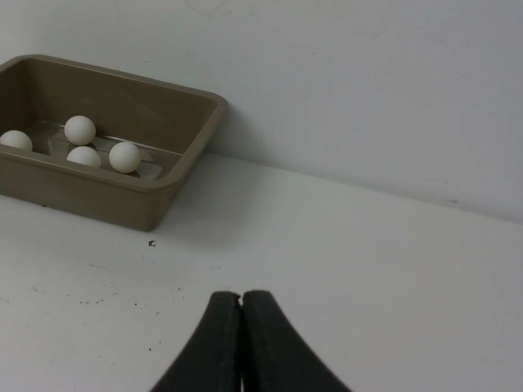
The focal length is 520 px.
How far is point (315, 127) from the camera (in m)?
0.667
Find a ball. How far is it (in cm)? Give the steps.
Pixel: (80, 130)
Edges: (64, 130), (95, 130)
Size in the image = 95 - 64 = 31 px
Physical size ≈ 4.0 cm
Distance = focal length · physical size / size in the image = 520 · 4.0 / 31 = 67.1 cm
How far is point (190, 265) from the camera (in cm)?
54.8
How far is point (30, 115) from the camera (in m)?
0.731
